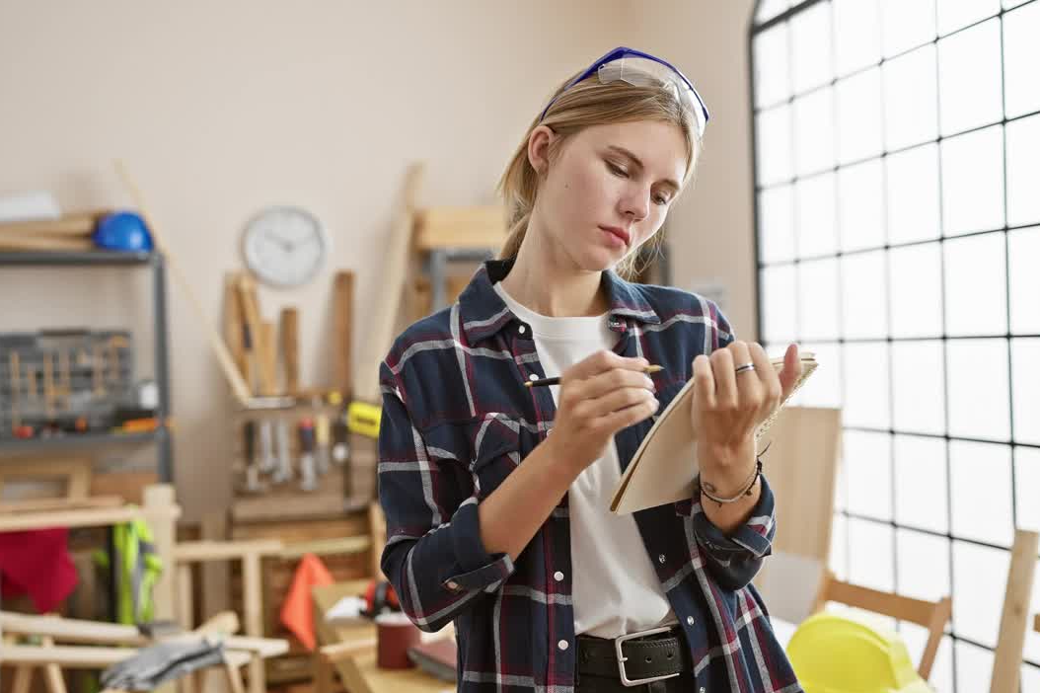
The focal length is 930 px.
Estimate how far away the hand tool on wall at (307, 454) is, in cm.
412.5
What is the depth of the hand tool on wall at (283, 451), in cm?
410.5
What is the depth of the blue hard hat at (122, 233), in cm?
405.1
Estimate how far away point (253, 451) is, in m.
4.098
